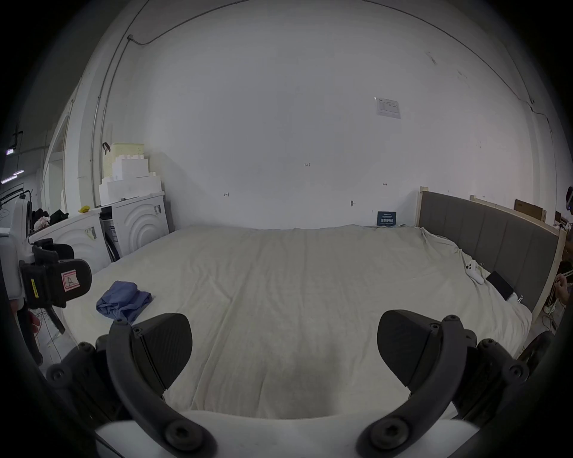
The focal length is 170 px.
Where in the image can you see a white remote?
(474,272)

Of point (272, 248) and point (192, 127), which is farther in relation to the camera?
point (192, 127)

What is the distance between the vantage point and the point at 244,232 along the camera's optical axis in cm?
116.9

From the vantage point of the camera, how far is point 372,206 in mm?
1220

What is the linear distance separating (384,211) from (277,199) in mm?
869

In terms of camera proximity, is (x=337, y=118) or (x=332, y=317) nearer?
(x=332, y=317)

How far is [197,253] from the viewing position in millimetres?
821

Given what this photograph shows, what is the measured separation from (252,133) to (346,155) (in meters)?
0.73

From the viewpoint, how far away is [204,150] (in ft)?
3.98

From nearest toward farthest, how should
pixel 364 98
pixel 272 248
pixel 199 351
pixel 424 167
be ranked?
pixel 199 351 → pixel 272 248 → pixel 364 98 → pixel 424 167

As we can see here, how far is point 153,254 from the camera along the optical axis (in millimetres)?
775

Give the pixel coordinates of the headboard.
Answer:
(483, 227)

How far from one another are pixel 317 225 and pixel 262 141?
778mm

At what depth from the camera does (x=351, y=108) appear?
1.02 metres

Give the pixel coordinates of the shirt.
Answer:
(124,299)

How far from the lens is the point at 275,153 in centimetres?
117.9

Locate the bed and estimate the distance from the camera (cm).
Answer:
[294, 279], 61.0 cm

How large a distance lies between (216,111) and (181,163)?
1.793 ft

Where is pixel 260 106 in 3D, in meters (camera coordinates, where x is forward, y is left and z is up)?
(1.076, 0.200, 0.948)

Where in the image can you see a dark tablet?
[501,286]

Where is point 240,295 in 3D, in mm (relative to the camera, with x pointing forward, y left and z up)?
(522, 153, -218)

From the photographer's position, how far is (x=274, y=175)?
1.23 m
